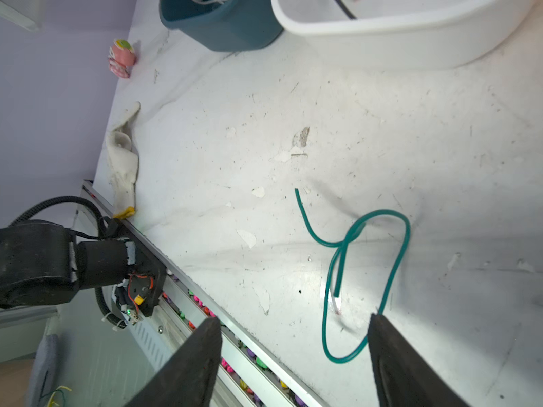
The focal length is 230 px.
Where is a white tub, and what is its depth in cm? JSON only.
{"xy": [410, 34], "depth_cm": 12.0}
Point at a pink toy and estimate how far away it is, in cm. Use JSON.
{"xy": [123, 54], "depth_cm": 42.4}
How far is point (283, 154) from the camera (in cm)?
22.6
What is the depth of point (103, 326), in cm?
39.7
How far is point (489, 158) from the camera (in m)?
0.14
